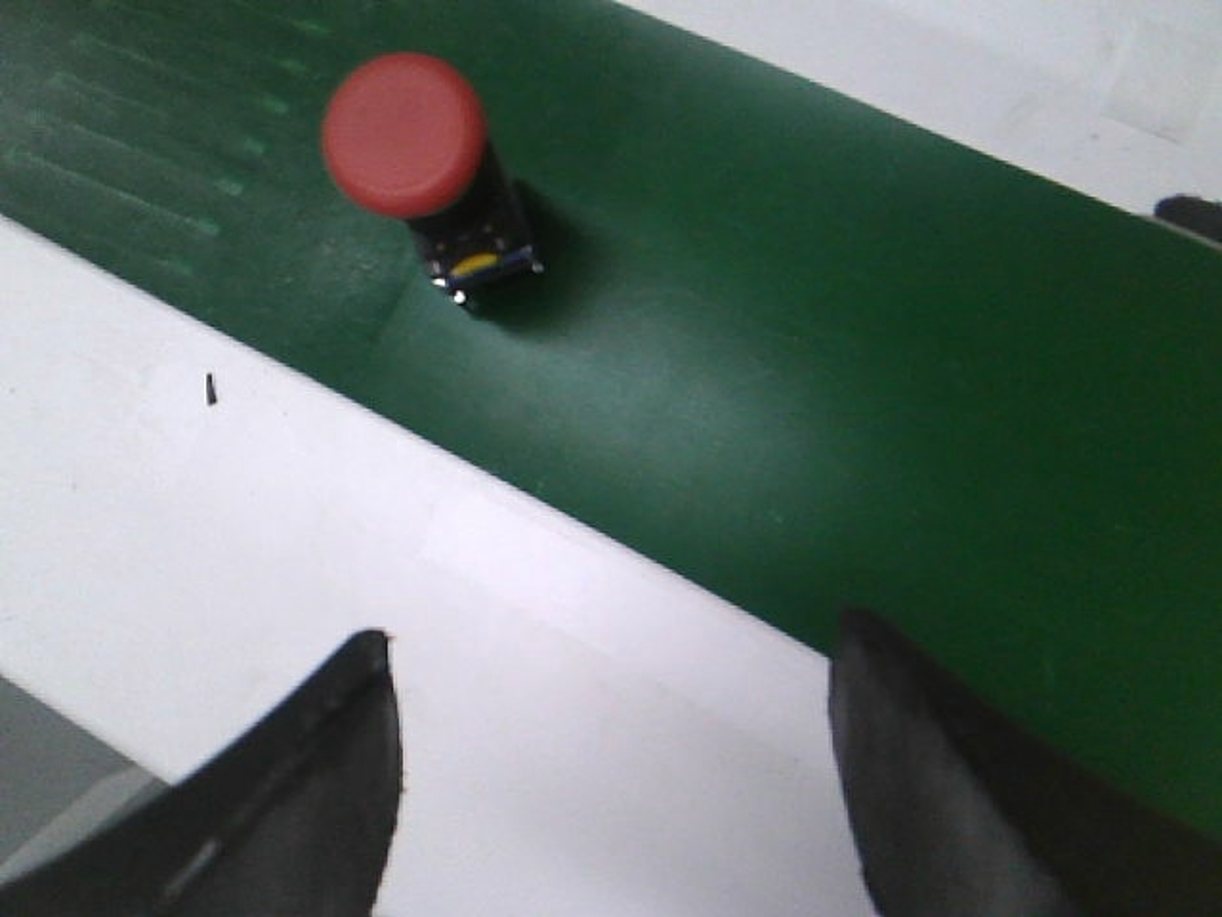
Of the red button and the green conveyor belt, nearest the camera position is the red button.
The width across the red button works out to 3.6 cm.
